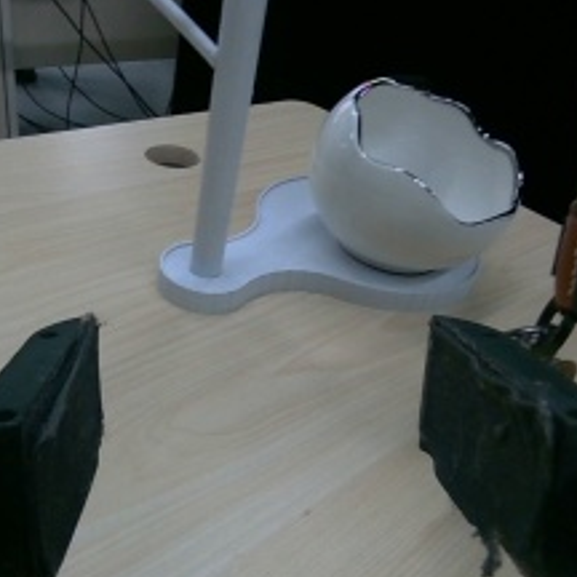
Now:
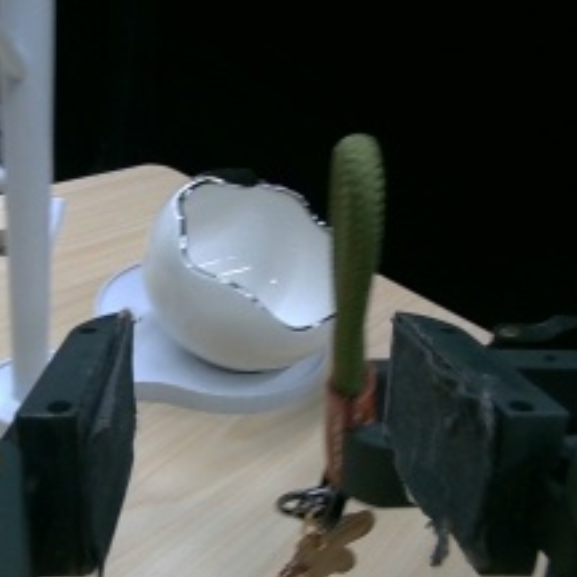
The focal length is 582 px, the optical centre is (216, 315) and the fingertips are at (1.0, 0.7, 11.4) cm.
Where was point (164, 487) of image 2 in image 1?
[326, 359]
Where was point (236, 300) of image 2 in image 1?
[409, 190]
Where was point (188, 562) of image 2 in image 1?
[352, 419]
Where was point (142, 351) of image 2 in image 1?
[303, 247]
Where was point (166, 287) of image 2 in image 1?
[335, 184]
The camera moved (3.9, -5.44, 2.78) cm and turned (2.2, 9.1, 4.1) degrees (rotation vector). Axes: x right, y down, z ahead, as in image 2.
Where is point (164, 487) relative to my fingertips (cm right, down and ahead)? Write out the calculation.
In image 1: (326, 359)
Lens distortion: small
With the camera's turn undone = (326, 359) rotated by (-2.2, -9.1, -4.1) degrees = (236, 376)
Shift in y = 376 − 487 = -111 px
Pixels from centre = 376 − 315 = 61 px
Depth = (focal length × move down − pixels from centre × move ahead) / shift = (582 × (-5.44) − 61 × 2.78) / (-111) = (-3166.08 − 169.58) / (-111) = -3335.66 / (-111) = 30.1 cm
Right of the camera = (x − centre x) × depth / focal length = (164 − 216) × 30.1 / 582 = -2.7 cm
Down from the camera = (y − centre y) × depth / focal length = (487 − 315) × 30.1 / 582 = 8.9 cm
From the fingertips = (right, down, depth) − fingertips = (-2.7, 8.9, 30.1) − (1.0, 0.7, 11.4) = (-3.7, 8.2, 18.7) cm
Between the fingers? no
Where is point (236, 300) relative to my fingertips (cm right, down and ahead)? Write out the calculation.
In image 1: (409, 190)
Lens distortion: small
With the camera's turn undone = (409, 190) rotated by (-2.2, -9.1, -4.1) degrees = (302, 208)
Shift in y = 208 − 300 = -92 px
Pixels from centre = 208 − 315 = -107 px
Depth = (focal length × move down − pixels from centre × move ahead) / shift = (582 × (-5.44) − (-107) × 2.78) / (-92) = (-3166.08 − (-297.46)) / (-92) = -2868.62 / (-92) = 31.2 cm
Right of the camera = (x − centre x) × depth / focal length = (236 − 216) × 31.2 / 582 = 1.1 cm
Down from the camera = (y − centre y) × depth / focal length = (300 − 315) × 31.2 / 582 = -0.8 cm
From the fingertips = (right, down, depth) − fingertips = (1.1, -0.8, 31.2) − (1.0, 0.7, 11.4) = (0.1, -1.5, 19.8) cm
Between the fingers? no
